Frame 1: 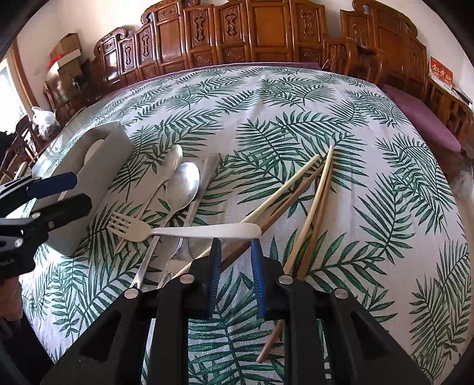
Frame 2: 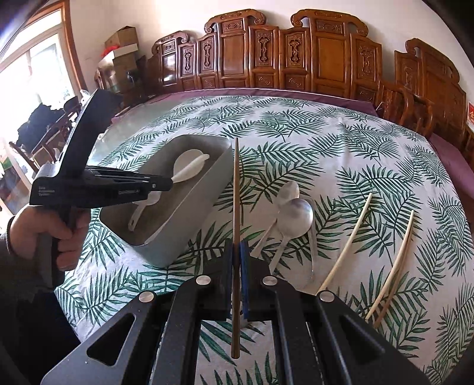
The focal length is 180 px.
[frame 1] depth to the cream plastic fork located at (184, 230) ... 15 centimetres
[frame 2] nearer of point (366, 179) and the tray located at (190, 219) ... The tray located at (190, 219)
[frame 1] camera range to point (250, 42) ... 82 centimetres
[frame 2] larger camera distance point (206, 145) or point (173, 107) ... Point (173, 107)
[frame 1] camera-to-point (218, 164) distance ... 20 centimetres
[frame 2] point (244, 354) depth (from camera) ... 12 centimetres
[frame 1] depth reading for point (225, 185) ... 19 centimetres
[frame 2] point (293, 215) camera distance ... 22 centimetres
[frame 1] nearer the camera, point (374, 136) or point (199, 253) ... Point (199, 253)
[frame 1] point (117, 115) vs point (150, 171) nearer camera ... Point (150, 171)
